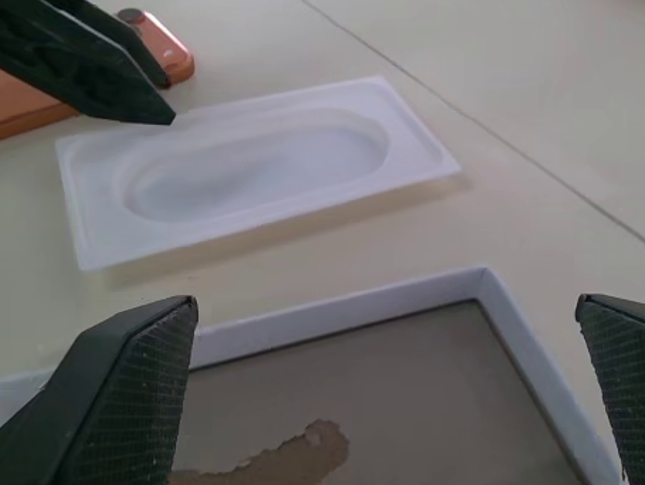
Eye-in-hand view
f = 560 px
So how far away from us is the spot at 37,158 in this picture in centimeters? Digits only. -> 27.9
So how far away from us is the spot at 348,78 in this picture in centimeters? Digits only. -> 34.1
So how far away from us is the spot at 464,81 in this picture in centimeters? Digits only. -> 34.3
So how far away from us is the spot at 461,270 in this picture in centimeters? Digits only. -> 22.1
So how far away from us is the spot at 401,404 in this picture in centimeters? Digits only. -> 19.0
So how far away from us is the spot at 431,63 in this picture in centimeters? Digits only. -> 35.8
